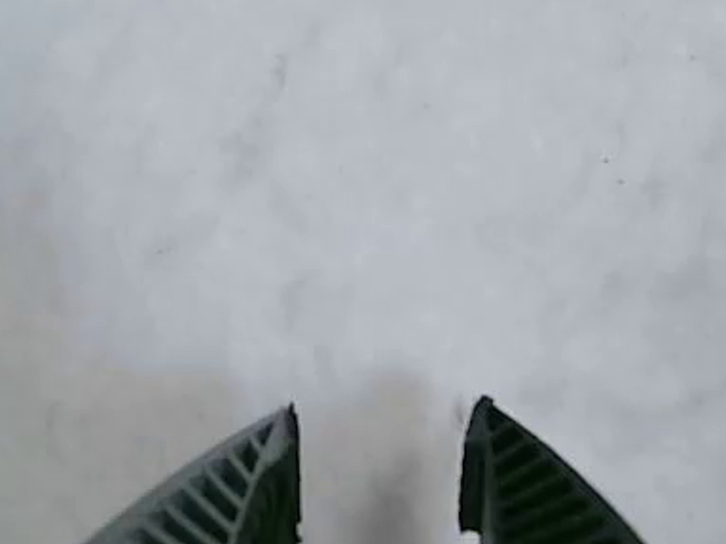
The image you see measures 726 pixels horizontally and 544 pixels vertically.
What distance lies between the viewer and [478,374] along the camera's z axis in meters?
0.140

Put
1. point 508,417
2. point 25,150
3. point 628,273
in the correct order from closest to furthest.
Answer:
point 508,417 → point 628,273 → point 25,150

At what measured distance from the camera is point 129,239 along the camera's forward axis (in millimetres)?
158

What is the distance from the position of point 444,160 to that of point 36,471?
9.0 cm

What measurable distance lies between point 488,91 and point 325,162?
3.2 cm

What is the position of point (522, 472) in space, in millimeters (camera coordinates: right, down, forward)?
(20, 25, 107)

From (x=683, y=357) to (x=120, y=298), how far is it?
97 mm

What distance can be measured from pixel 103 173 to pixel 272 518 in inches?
3.26

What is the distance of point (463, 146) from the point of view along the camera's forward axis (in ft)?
0.495

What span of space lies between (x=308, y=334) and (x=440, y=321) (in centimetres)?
2.3

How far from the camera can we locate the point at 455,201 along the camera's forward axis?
149mm

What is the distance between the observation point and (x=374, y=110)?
6.14 inches

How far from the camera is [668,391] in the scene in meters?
0.135

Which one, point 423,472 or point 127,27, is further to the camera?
point 127,27

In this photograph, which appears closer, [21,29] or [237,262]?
[237,262]

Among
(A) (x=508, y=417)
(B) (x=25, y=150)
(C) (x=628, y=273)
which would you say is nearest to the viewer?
(A) (x=508, y=417)

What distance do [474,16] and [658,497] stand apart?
8.8cm

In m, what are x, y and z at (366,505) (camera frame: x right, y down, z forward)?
(0.001, 0.038, 0.138)

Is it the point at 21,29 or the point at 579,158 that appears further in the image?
the point at 21,29

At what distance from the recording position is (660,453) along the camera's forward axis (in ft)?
0.435

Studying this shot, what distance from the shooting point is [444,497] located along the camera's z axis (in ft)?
0.448

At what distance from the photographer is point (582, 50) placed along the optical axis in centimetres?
15.2

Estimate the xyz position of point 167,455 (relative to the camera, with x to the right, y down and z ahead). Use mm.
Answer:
(-34, 32, 146)
